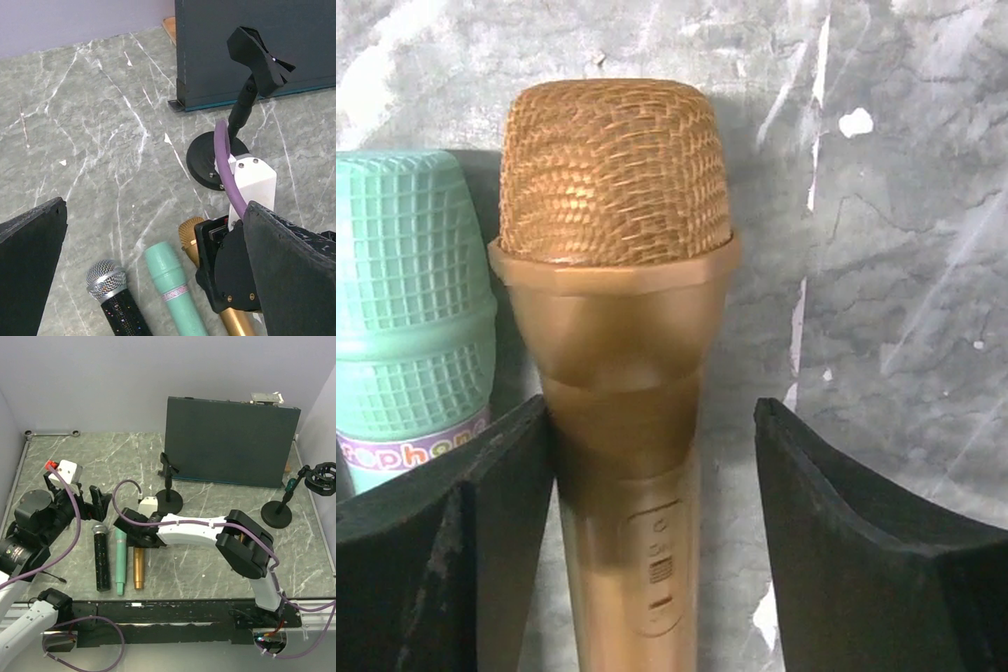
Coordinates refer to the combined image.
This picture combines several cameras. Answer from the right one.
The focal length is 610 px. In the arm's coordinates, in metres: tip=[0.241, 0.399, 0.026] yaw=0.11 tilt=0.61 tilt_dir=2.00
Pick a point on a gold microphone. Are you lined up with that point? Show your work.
Gold microphone: at (616, 280)
Where the gripper would land if it went straight down: (653, 409)
Error right in the picture ≈ 0.002 m
Error up in the picture ≈ 0.039 m
Picture right, in the arm's axes = (cos(yaw), sin(yaw)) = (cos(0.11), sin(0.11)) = (0.994, 0.110)
Picture up, in the arm's axes = (-sin(yaw), cos(yaw)) = (-0.110, 0.994)
Move = error right * picture right + error up * picture up = 0.002 * (0.994, 0.110) + 0.039 * (-0.110, 0.994) = (-0.002, 0.039) m
Target = tip + move = (0.241, 0.399) + (-0.002, 0.039) = (0.239, 0.438) m
Distance to move = sqrt((-0.002)^2 + 0.039^2) = 0.039 m
Lined up (within 0.02 m)? 0.039 >= 0.02, so no
